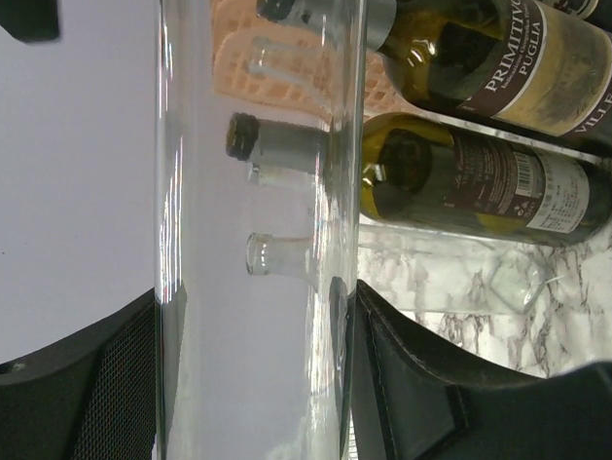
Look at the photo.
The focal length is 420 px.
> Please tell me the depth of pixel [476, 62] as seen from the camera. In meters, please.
0.230 meters
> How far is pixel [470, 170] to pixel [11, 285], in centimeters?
60.2 centimeters
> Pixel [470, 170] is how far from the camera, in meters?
0.266 meters
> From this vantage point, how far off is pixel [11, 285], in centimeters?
55.9 centimeters
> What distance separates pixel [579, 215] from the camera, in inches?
12.3 inches
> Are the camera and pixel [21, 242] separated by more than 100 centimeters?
no
